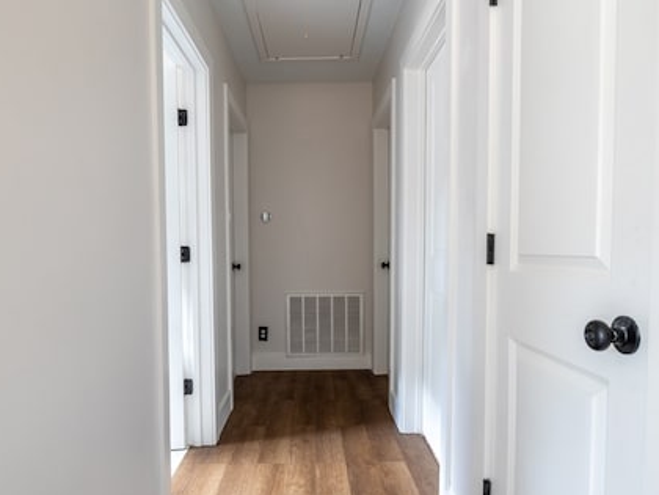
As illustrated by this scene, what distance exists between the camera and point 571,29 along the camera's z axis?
37.9 inches

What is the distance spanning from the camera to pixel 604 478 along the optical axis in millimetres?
835

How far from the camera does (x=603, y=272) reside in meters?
0.86

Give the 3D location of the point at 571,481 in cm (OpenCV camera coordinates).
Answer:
(48, 47, 92)

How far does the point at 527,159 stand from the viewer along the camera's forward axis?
1.14 meters

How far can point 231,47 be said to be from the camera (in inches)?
123

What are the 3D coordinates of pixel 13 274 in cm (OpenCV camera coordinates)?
(-56, 5, 80)

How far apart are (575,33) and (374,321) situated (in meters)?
2.96

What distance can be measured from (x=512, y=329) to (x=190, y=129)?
186 centimetres

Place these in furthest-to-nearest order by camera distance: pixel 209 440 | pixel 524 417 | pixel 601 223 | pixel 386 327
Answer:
pixel 386 327, pixel 209 440, pixel 524 417, pixel 601 223

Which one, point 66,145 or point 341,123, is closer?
point 66,145

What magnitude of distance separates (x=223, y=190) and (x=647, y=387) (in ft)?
7.97

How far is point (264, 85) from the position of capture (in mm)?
3884

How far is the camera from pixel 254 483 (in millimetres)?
1996

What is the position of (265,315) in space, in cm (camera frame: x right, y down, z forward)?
(-54, 58, 388)

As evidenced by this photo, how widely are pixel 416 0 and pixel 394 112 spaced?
64 centimetres

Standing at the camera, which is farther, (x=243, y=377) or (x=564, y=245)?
(x=243, y=377)

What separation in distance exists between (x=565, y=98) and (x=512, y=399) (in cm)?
72

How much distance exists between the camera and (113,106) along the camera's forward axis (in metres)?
1.26

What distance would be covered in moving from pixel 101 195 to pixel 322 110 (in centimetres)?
296

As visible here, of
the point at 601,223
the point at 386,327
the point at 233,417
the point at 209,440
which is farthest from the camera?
the point at 386,327

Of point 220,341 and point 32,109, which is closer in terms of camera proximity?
point 32,109

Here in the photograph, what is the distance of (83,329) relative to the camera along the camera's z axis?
41.6 inches
